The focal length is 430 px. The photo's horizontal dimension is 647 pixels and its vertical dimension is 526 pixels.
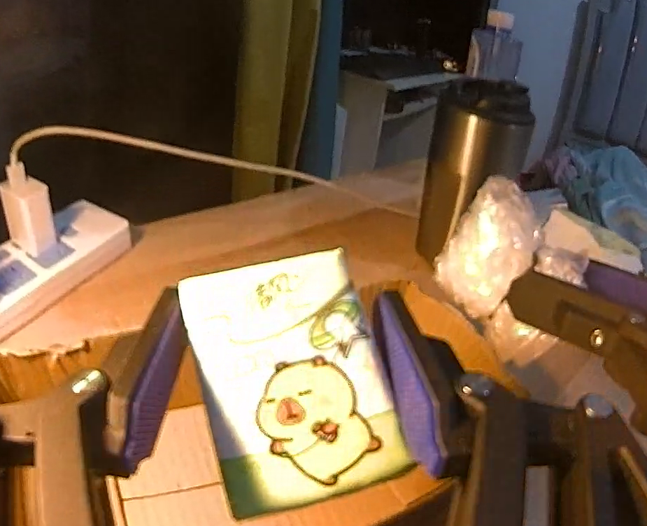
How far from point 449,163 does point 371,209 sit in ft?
0.483

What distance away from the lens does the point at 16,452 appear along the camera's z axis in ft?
0.207

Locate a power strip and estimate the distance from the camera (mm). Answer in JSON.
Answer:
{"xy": [37, 267], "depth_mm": 280}

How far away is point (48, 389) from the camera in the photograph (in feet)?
0.626

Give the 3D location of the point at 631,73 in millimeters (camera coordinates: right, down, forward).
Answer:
(1451, -773, 1443)

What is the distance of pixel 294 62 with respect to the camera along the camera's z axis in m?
0.851

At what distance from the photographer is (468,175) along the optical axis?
33.1 centimetres

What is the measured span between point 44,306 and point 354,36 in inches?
55.94

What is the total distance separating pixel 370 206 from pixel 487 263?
33.4 cm

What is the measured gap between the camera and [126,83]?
2.190 feet

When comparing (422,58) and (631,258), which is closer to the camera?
(631,258)

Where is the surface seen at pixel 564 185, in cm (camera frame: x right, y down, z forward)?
(92.5, -25.4, 143.3)

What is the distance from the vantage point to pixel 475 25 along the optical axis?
55.68 inches

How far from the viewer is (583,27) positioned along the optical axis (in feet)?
4.765

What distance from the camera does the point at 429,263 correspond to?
15.77 inches

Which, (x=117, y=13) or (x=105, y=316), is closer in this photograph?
(x=105, y=316)

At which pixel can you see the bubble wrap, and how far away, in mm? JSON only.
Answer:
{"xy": [488, 246], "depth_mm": 150}

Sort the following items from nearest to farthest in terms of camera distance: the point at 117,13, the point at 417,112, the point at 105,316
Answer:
the point at 105,316, the point at 117,13, the point at 417,112

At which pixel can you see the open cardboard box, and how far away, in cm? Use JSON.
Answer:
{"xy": [184, 505], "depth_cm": 19.3}

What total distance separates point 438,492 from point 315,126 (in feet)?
3.150

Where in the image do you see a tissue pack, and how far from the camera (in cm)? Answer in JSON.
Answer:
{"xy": [296, 379], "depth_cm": 10.1}
